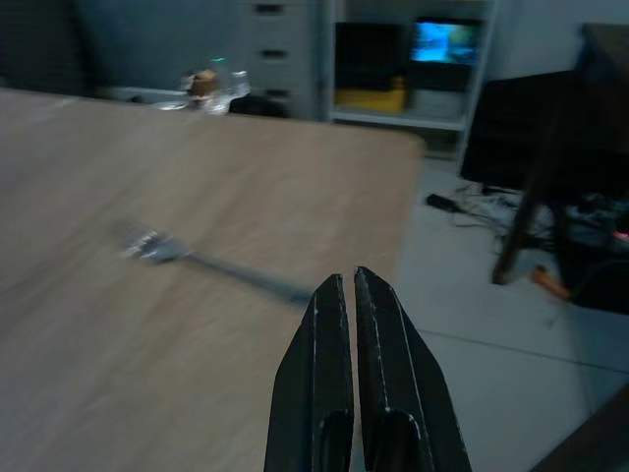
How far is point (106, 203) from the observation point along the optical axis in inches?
13.22

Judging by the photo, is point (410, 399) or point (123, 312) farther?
point (123, 312)

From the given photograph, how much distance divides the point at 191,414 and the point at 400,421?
169 mm

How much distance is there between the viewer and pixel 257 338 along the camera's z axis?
8.95 inches

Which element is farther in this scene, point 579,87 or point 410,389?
point 579,87

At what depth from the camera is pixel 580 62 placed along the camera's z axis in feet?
2.63

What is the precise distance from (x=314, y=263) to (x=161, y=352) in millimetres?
108

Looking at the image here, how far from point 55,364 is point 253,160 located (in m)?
0.23

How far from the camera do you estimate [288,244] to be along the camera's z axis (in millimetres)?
286

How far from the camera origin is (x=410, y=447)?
0.06 meters

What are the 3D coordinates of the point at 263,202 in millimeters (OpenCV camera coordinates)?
(-45, -31, 326)

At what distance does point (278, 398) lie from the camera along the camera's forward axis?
7.3cm

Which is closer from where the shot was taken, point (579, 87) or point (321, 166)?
point (321, 166)

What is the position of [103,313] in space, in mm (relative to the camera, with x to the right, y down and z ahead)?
(-132, 44, 246)

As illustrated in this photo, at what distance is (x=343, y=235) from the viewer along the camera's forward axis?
11.43 inches

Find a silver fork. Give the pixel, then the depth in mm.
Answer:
(198, 260), 277 mm

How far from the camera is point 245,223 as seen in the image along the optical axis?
0.31m

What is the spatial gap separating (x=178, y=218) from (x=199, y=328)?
0.369 feet
